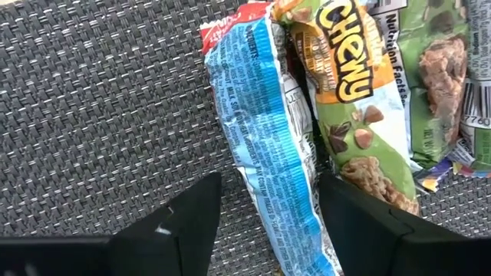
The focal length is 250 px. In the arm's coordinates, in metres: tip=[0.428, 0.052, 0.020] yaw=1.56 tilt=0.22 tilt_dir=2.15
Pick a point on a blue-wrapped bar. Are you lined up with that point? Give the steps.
Blue-wrapped bar: at (264, 131)
Going straight down, the gripper lands at: (270, 183)
Offset right in the picture: about -0.007 m
Offset up in the picture: about 0.026 m
Picture right, in the arm's axes = (cos(yaw), sin(yaw)) = (cos(1.56), sin(1.56)) = (0.011, 1.000)
Picture up, in the arm's axes = (-sin(yaw), cos(yaw)) = (-1.000, 0.011)
Move = offset right * picture right + offset up * picture up = -0.007 * (0.011, 1.000) + 0.026 * (-1.000, 0.011) = (-0.026, -0.007) m
Target = tip + move = (0.428, 0.052) + (-0.026, -0.007) = (0.402, 0.045) m
Distance to move = sqrt((-0.026)^2 + (-0.007)^2) = 0.027 m
Lined up (within 0.02 m)? 0.027 >= 0.02, so no
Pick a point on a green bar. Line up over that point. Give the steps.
Green bar: at (360, 115)
Going straight down, the gripper lands at: (270, 183)
Offset right in the picture: about 0.027 m
Offset up in the picture: about 0.031 m
Picture right, in the arm's axes = (cos(yaw), sin(yaw)) = (cos(1.56), sin(1.56)) = (0.011, 1.000)
Picture up, in the arm's axes = (-sin(yaw), cos(yaw)) = (-1.000, 0.011)
Move = offset right * picture right + offset up * picture up = 0.027 * (0.011, 1.000) + 0.031 * (-1.000, 0.011) = (-0.031, 0.027) m
Target = tip + move = (0.428, 0.052) + (-0.031, 0.027) = (0.397, 0.079) m
Distance to move = sqrt((-0.031)^2 + 0.027^2) = 0.041 m
Lined up already (within 0.02 m)? 0.041 >= 0.02, so no
